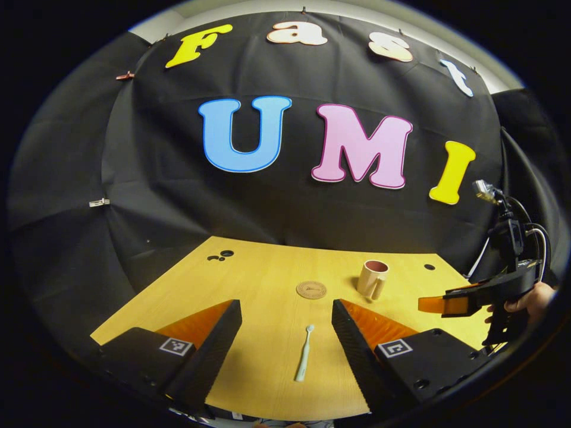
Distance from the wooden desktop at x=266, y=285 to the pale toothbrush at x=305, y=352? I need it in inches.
About 10.3 inches, straight-line.
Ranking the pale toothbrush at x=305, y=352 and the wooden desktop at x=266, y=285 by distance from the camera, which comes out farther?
The wooden desktop lies farther out.
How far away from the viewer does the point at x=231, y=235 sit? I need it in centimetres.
I'd estimate 78.6 centimetres.
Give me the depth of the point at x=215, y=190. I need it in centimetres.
Estimated at 69.6 centimetres.
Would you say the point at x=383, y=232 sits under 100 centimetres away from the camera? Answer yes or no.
Yes.
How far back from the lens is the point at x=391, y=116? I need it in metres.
It's about 0.523 metres away.
